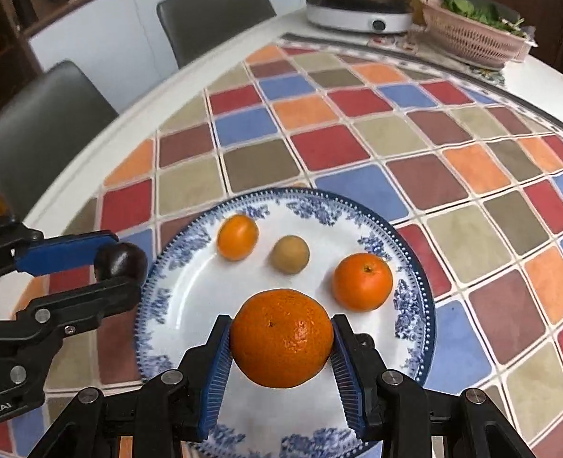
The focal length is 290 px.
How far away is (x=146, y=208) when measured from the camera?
0.278 metres

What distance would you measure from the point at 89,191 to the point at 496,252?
45.0 cm

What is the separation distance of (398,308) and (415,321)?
0.053 feet

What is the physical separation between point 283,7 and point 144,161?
154.0 centimetres

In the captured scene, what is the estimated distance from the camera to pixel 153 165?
316 millimetres

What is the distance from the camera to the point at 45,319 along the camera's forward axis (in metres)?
0.080

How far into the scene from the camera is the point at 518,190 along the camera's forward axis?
0.243 meters

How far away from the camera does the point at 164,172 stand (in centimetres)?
30.6

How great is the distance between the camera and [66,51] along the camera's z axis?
56.5 cm

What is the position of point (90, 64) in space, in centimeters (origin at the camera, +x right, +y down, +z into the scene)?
(-59.8, -52.7, 66.1)

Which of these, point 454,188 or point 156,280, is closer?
point 156,280

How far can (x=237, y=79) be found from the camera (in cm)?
41.4

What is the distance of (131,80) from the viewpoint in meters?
0.830

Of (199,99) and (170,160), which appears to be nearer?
(170,160)

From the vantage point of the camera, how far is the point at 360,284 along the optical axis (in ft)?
0.582

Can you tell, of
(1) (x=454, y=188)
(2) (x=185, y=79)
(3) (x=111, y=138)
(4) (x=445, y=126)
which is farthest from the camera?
(2) (x=185, y=79)

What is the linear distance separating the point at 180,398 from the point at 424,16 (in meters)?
0.704

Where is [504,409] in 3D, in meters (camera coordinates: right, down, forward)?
(0.167, 0.130, 0.135)

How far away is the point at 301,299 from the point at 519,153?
14.55 inches

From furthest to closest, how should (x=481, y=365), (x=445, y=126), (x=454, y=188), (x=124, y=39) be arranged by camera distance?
(x=124, y=39) > (x=445, y=126) > (x=454, y=188) > (x=481, y=365)

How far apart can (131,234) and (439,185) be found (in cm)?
30.8

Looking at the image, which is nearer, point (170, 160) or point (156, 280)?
point (156, 280)

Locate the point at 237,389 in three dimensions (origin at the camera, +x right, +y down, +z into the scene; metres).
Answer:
(-0.030, 0.107, 0.172)
